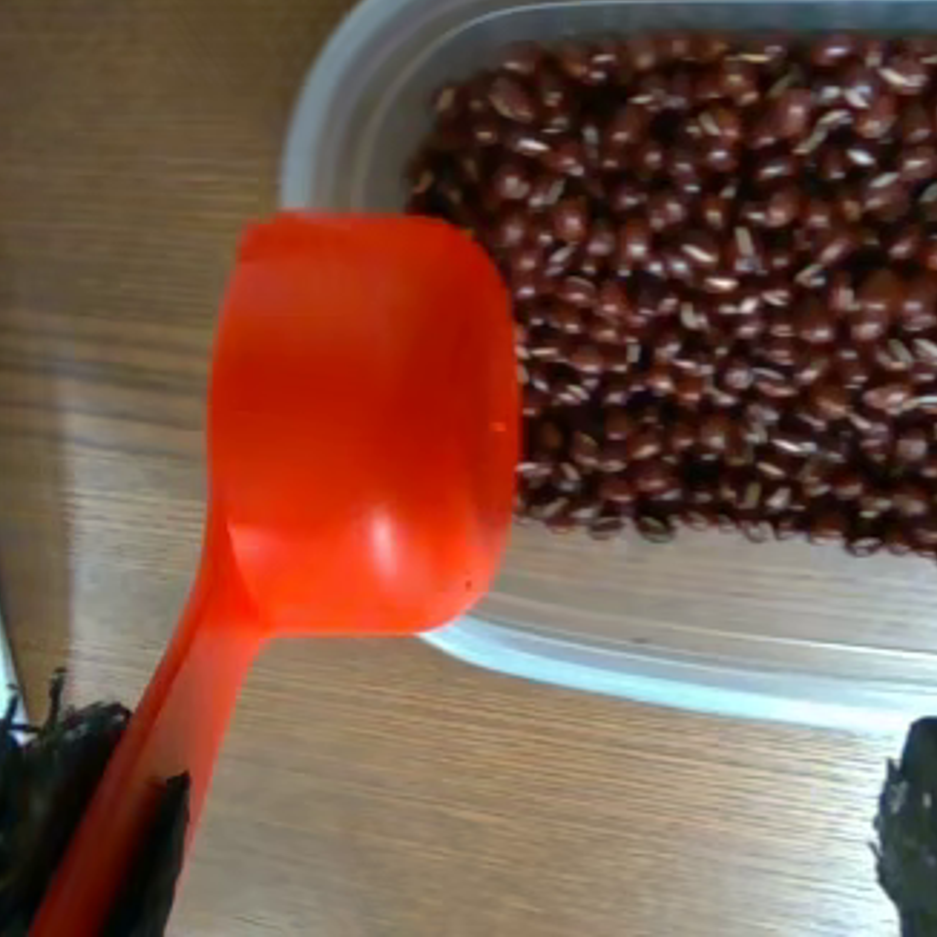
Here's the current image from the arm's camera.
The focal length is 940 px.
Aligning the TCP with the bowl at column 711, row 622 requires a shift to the right.
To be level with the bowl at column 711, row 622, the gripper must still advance 0.115 m.
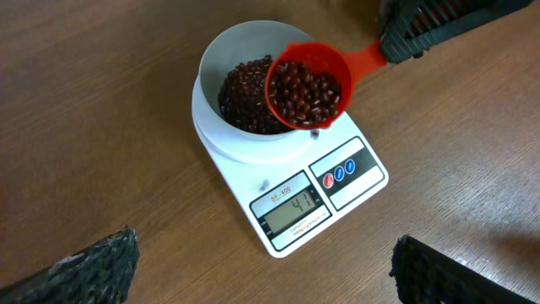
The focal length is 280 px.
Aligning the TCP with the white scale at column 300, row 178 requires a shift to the right.
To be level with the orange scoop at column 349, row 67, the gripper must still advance 0.112 m.
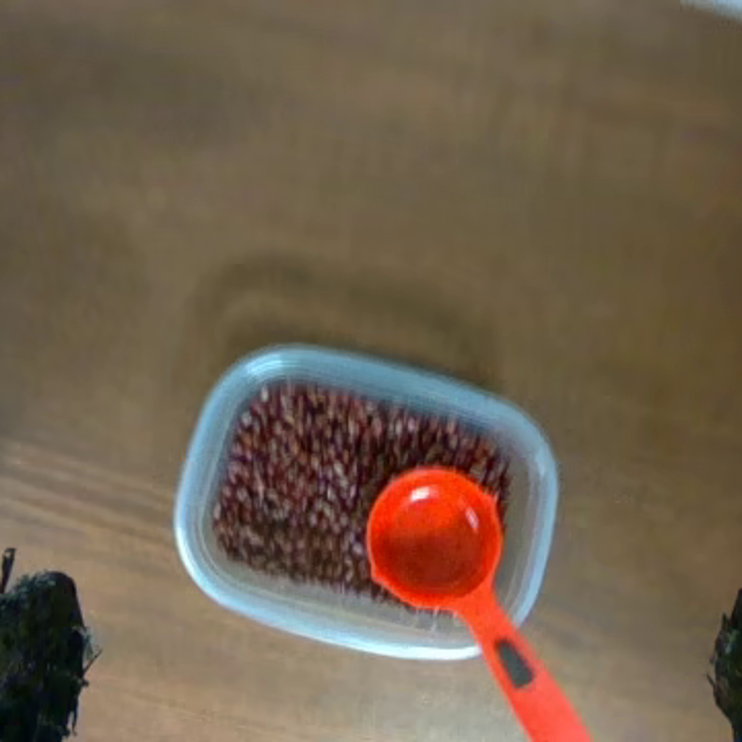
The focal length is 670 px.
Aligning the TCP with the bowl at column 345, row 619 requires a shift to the left.
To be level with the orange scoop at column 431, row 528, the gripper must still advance 0.177 m.
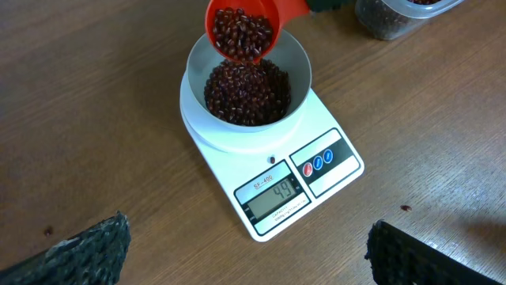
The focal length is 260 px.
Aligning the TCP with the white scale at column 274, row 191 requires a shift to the right.
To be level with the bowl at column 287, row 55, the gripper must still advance 0.216 m.
